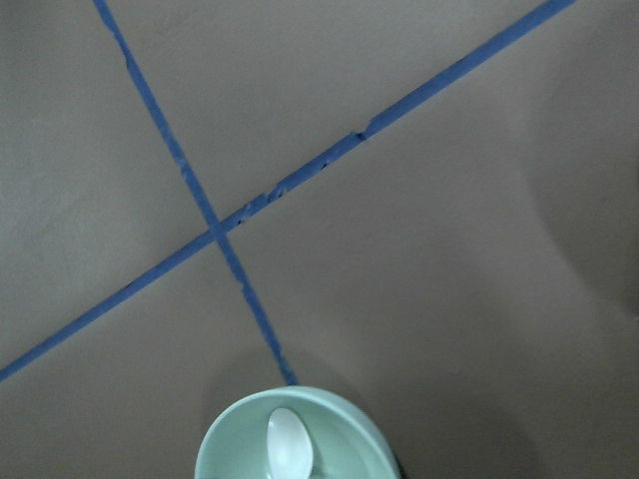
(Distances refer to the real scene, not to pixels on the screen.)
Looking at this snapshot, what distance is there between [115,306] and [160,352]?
0.055m

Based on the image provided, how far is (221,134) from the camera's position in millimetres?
341

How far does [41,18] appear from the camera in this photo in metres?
0.395

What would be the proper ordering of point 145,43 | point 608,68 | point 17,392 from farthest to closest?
point 17,392 → point 145,43 → point 608,68

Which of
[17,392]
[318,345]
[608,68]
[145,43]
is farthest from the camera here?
[17,392]

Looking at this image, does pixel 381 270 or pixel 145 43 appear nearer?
pixel 381 270

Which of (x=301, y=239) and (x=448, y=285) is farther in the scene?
(x=301, y=239)

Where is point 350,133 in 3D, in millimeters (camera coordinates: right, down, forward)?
(20, -70, 309)

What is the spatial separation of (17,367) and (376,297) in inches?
13.28

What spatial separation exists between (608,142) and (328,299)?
0.633 feet

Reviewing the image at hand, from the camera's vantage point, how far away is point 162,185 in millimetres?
359

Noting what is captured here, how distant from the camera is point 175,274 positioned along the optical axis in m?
0.357

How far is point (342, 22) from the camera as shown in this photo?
309mm

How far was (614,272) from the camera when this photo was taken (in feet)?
0.857

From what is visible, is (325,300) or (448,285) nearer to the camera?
(448,285)

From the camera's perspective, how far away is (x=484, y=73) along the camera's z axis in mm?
282

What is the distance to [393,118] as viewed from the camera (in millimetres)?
299

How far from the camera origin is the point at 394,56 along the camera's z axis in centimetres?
29.9

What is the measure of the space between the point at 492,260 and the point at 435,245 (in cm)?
3.5

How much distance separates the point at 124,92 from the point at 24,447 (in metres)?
0.328

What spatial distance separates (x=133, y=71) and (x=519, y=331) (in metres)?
0.339

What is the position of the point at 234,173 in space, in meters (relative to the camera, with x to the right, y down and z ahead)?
(-0.063, -0.048, 0.339)

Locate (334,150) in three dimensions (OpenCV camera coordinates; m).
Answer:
(0.010, -0.060, 0.313)
